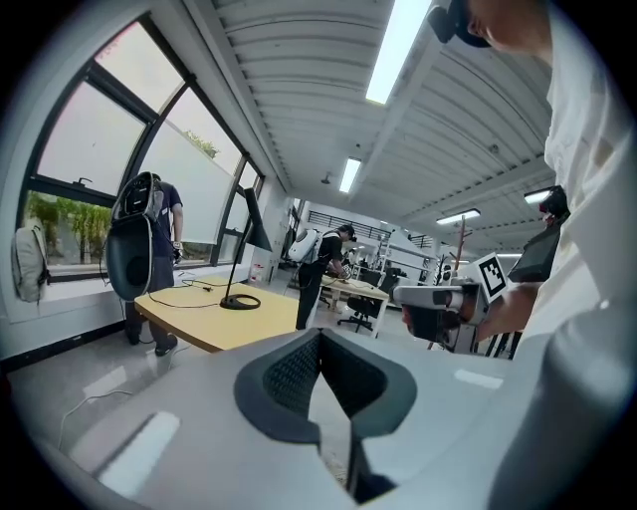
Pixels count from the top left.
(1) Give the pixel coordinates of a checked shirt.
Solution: No checked shirt in view.
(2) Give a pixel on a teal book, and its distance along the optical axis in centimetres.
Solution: Teal book not visible.
